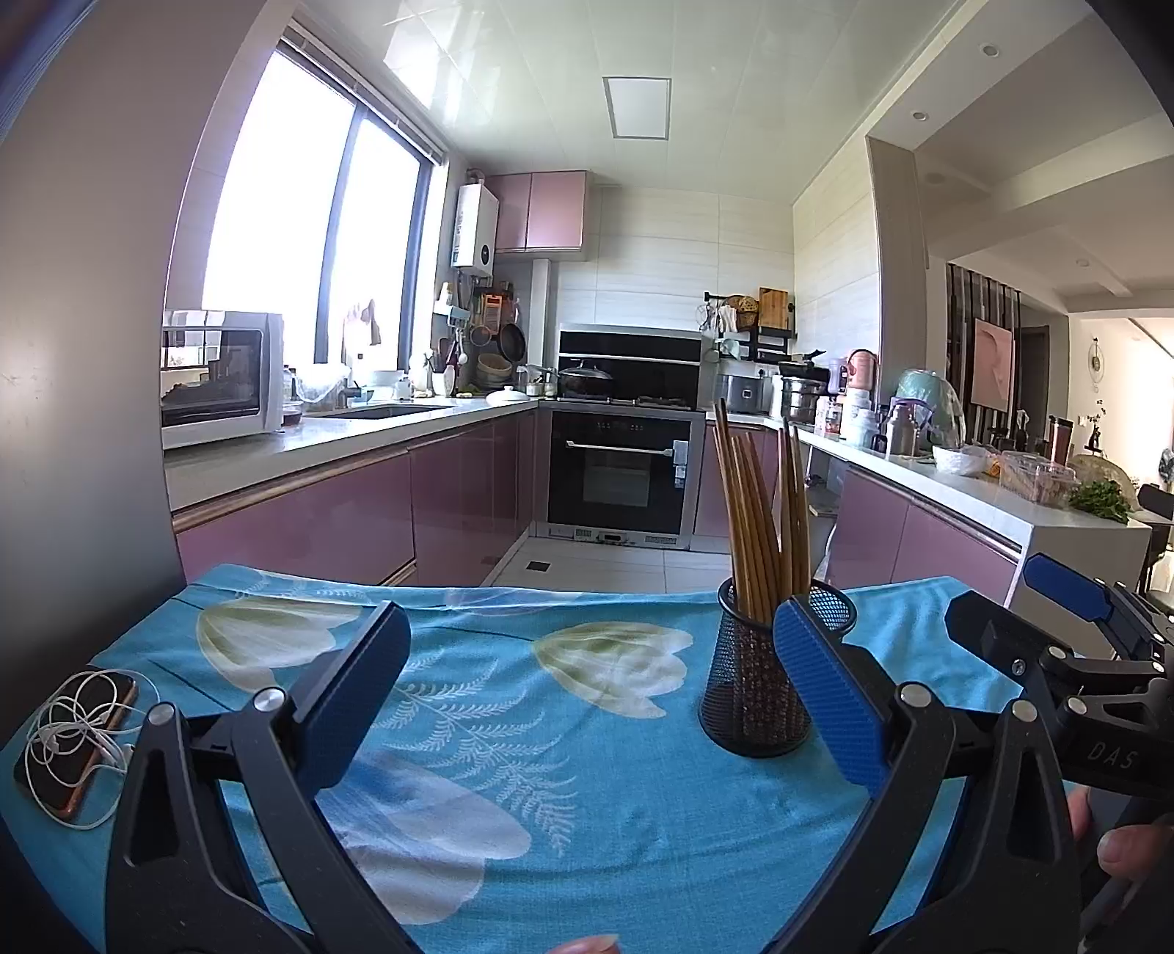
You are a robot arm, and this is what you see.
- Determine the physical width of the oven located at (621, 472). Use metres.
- 0.888 m
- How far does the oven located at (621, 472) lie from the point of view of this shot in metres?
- 2.489 m
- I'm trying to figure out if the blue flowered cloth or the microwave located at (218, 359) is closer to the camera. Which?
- The blue flowered cloth
